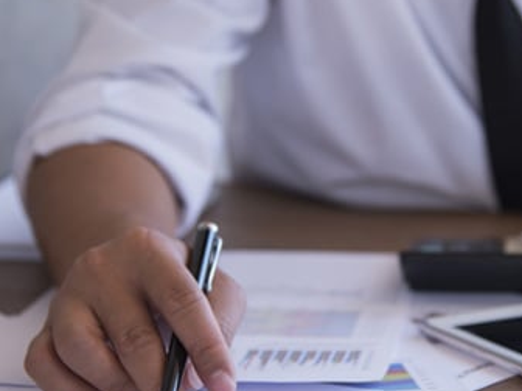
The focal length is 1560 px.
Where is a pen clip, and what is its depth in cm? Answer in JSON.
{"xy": [205, 255], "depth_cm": 96.5}
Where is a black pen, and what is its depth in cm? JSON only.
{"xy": [176, 348], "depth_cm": 88.9}
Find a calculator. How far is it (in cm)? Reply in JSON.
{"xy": [511, 266], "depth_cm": 109.1}
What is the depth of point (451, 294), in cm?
111.5
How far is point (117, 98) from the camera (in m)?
1.250
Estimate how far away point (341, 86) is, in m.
1.546
